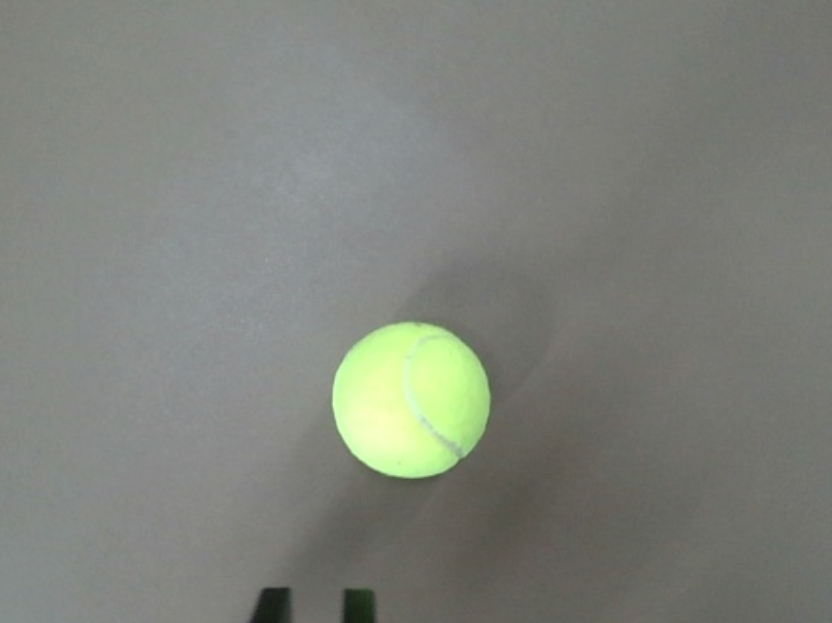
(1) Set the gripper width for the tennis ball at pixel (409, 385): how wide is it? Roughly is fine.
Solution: approximately 0.06 m
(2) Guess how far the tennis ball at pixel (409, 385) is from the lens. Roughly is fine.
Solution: approximately 0.25 m
